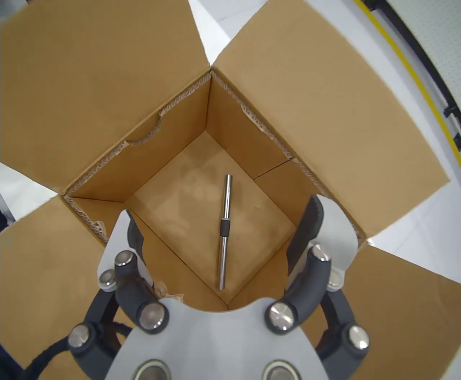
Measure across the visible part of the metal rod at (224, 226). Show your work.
True size ≈ 22.4 cm
Opposite edges: (220, 290), (228, 173)
Size in the image = √((228 − 220)² + (290 − 173)²) = 117 px
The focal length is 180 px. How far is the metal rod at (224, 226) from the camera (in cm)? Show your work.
Depth = focal length × true size ÷ size in the image = 180 × 22.4 ÷ 117 = 34.5 cm
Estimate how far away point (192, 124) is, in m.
0.297
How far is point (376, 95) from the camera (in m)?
0.182
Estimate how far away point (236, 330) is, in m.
0.057
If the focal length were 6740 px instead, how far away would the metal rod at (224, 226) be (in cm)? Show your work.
Depth = focal length × true size ÷ size in the image = 6740 × 22.4 ÷ 117 = 1290.4 cm
